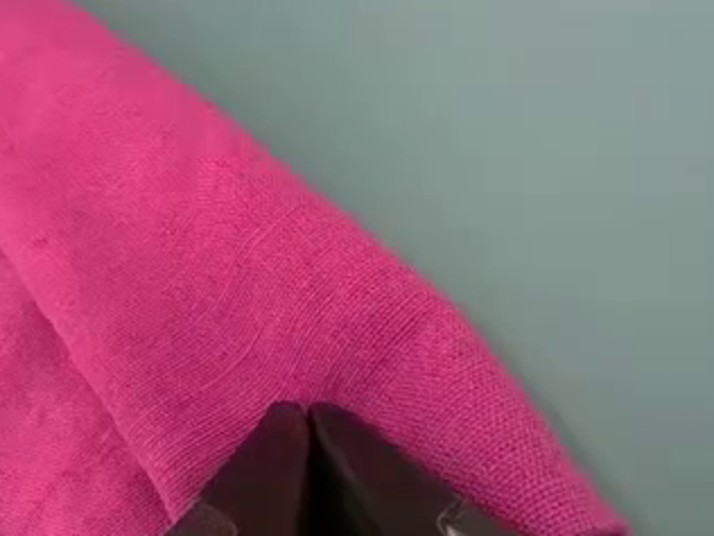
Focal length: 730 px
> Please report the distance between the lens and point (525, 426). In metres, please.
0.102
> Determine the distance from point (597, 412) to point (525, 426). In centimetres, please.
1.0
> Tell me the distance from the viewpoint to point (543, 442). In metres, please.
0.101
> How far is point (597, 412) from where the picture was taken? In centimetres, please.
10.4
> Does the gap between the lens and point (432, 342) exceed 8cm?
yes
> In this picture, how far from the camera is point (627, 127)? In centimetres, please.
12.0
